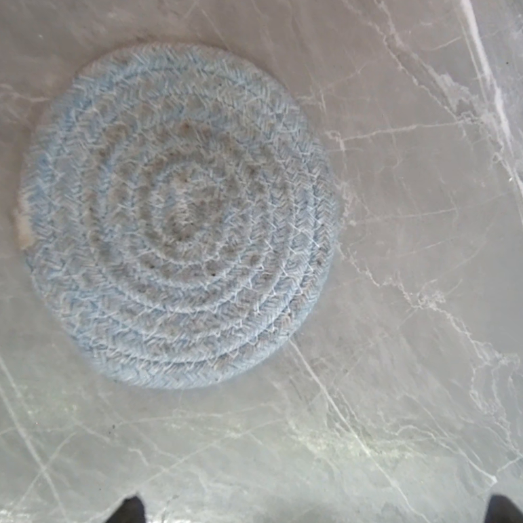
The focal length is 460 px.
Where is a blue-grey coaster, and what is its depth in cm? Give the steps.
Position in the image: (179, 218)
Opposite edges: (42, 296), (310, 128)
Size in the image = sqrt((310 - 42)^2 + (296 - 128)^2) = 316 px
True size ≈ 10.3 cm
Depth = focal length * true size / size in the image = 460 * 10.3 / 316 = 15.0 cm
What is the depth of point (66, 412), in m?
0.15
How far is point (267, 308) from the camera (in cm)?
16.5
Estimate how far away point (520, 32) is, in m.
0.20
